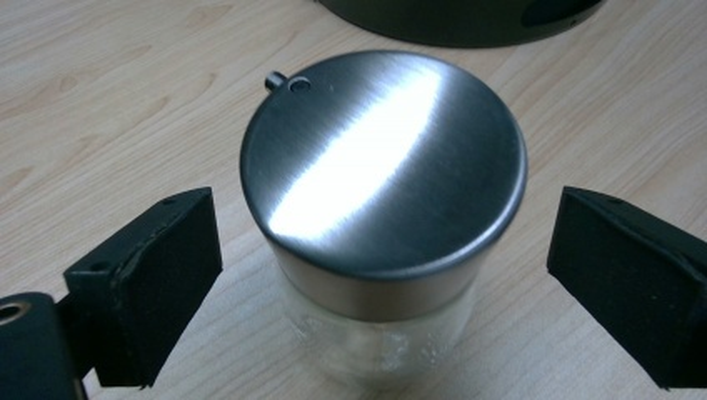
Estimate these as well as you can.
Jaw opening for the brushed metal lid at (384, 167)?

roughly 53 millimeters

